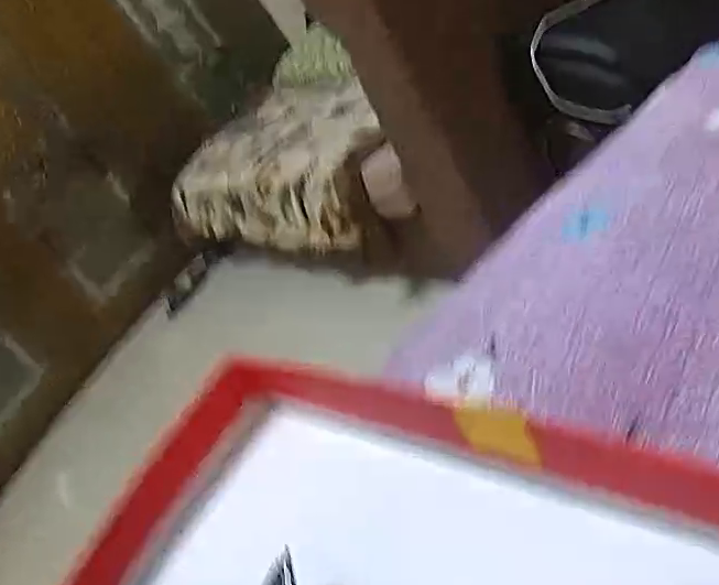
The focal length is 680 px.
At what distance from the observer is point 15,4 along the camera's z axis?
2445mm

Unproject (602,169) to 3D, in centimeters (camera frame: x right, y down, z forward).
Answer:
(10.4, -5.9, 28.7)

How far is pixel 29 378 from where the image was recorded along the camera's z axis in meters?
2.699

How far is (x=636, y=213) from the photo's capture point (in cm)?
25.0

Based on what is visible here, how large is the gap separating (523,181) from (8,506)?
237.8cm

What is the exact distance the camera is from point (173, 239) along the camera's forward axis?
3020 mm

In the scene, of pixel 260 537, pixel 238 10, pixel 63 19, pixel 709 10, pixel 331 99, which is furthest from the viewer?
pixel 238 10

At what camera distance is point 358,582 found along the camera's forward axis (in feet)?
0.594

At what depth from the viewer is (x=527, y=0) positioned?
1.245m

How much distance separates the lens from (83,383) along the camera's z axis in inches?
111.75

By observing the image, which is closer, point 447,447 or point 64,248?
point 447,447

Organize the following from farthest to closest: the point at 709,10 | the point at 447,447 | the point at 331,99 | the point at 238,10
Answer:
the point at 238,10
the point at 331,99
the point at 709,10
the point at 447,447

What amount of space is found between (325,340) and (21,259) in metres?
1.613

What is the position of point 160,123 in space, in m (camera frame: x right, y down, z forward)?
(-0.903, -0.789, 2.917)

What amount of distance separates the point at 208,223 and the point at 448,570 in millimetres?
2409

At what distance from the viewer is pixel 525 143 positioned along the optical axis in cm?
134.9

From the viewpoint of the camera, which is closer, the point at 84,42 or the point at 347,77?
the point at 347,77

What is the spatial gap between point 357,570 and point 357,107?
71.70 inches

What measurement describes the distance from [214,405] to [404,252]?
1.448 meters

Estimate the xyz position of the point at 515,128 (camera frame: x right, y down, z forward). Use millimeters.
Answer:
(299, -342, 1330)

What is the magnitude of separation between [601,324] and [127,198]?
2.929m

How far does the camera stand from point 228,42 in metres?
3.024
